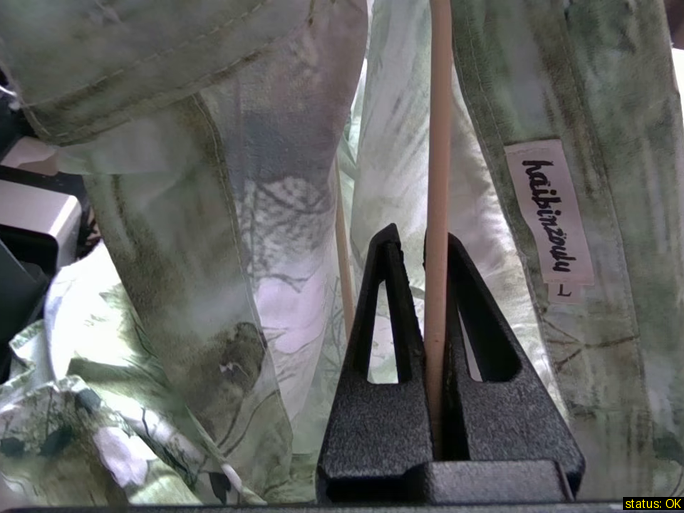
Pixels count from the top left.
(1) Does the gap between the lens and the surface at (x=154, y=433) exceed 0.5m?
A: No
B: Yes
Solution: A
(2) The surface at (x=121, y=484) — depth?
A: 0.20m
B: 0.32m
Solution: B
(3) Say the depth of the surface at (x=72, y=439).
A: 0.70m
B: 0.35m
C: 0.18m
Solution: B
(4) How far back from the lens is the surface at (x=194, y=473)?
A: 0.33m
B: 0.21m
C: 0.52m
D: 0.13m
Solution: A
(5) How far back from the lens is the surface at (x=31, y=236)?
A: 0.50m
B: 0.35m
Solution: A
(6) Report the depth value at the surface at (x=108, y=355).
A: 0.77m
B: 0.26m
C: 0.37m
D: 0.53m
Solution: C
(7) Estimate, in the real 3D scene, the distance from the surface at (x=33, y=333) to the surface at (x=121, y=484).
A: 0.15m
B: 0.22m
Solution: B
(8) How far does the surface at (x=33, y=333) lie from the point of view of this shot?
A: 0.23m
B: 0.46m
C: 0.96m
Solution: B
